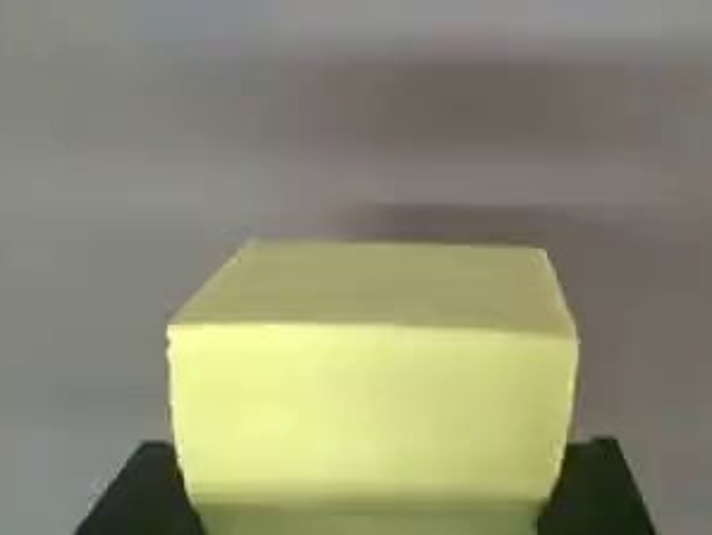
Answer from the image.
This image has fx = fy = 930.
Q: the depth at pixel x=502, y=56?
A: 10.1 inches
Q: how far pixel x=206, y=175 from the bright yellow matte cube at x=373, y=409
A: 6.4 inches
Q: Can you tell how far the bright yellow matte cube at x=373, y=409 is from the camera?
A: 5.0 inches
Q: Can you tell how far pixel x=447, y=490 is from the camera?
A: 5.1 inches
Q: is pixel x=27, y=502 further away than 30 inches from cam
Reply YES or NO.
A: NO
